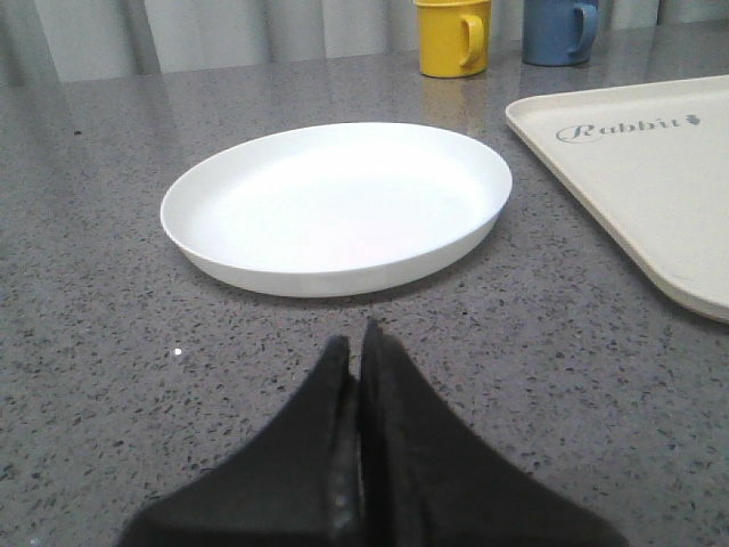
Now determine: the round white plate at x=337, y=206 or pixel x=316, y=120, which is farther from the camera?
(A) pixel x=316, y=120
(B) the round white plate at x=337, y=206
A
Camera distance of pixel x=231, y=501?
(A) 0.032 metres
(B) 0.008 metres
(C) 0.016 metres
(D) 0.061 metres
D
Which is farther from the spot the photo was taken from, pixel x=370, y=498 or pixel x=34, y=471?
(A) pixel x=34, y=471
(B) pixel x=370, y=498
A
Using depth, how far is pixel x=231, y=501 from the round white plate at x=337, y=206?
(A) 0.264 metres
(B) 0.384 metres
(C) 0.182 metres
A
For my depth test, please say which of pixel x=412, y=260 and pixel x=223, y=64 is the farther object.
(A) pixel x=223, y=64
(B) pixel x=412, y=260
A
